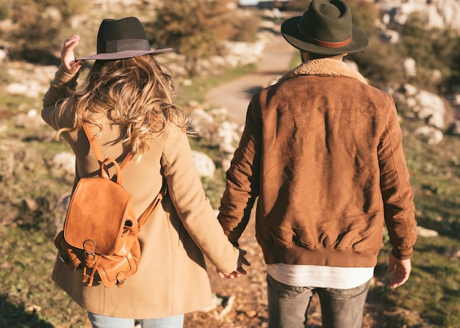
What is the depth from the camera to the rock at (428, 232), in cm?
620.3
